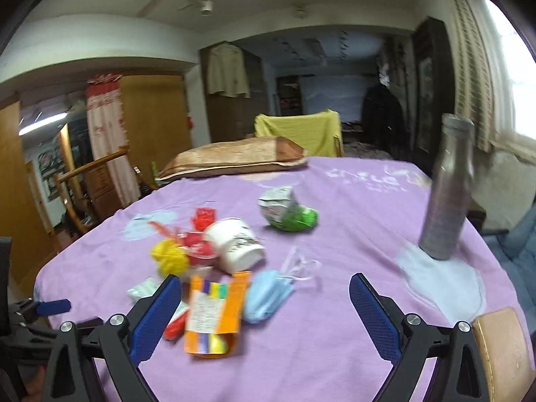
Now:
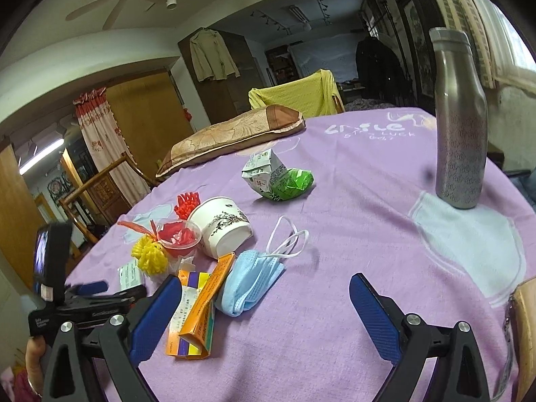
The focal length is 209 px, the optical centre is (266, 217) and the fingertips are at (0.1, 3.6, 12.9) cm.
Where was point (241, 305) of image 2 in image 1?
[262, 315]
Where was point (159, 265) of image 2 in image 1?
[180, 269]
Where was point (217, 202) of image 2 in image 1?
[234, 223]
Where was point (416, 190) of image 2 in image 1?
[403, 240]
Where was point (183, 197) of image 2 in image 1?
[200, 211]
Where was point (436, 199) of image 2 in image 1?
[418, 250]
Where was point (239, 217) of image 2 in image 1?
[255, 240]
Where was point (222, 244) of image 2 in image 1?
[240, 261]
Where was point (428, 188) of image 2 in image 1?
[413, 240]
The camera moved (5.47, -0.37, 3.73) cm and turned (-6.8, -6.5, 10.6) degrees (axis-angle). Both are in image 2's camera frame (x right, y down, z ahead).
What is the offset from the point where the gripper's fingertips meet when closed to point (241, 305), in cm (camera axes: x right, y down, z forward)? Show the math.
Same point in image 1: (262, 315)
Lens distortion: small
With the camera's turn undone = (262, 315) rotated by (6.8, 6.5, -10.6) degrees = (301, 284)
Disparity in x = 301 - 241 = 60 px
Pixels from centre = 301 - 266 = 35 px
Depth = (focal length * move right - pixels from centre * move ahead) / disparity = (209 * 5.47 - 35 * 3.73) / 60 = (1143.23 - 130.55) / 60 = 1012.68 / 60 = 16.9 cm
Right of the camera ≈ -2.1 cm
Down from the camera ≈ 7.6 cm
Offset = (right, down, depth) - fingertips = (-2.1, 7.6, 16.9) - (0.1, 3.6, 12.9) = (-2.2, 4.0, 4.0) cm
Between the fingers? no
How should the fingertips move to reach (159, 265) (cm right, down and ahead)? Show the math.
Same point in image 1: (180, 269)
Lens distortion: too large to triangulate
Estimated depth ≈ 20.4 cm
Right of the camera ≈ -11.7 cm
Down from the camera ≈ 5.2 cm
Offset = (right, down, depth) - fingertips = (-11.7, 5.2, 20.4) - (0.1, 3.6, 12.9) = (-11.8, 1.6, 7.5) cm
Between the fingers? no
